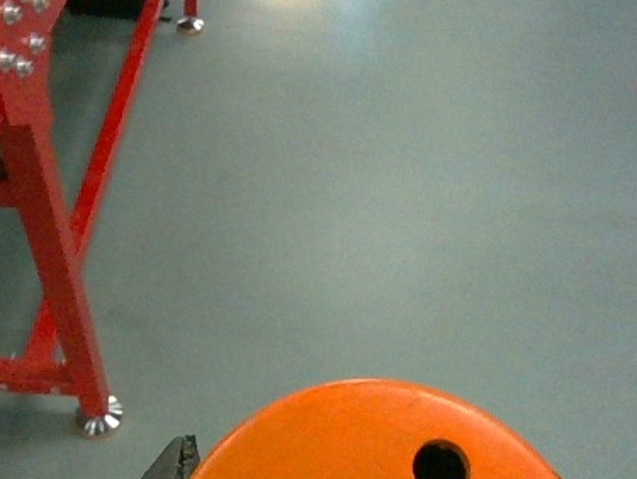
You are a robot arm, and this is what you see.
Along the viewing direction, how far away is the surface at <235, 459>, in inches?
Roughly 2.7 inches from the viewpoint.
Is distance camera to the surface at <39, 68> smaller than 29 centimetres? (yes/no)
No.
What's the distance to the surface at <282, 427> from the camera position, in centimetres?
I'd estimate 6.9 centimetres.
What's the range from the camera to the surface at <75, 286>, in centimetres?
It's 87.2 centimetres away.
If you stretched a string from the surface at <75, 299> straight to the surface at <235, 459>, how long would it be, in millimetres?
It comes to 871 millimetres.
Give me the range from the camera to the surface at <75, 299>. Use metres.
0.878 metres.
